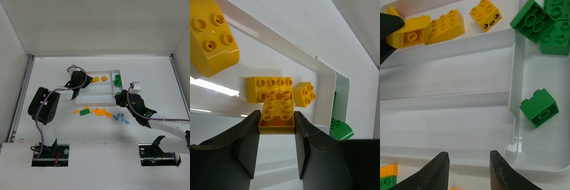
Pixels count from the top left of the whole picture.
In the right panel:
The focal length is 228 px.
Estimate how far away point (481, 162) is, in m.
0.267
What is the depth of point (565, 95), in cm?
24.8
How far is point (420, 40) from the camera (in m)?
0.312
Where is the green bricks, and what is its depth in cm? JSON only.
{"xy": [539, 108], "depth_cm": 22.3}
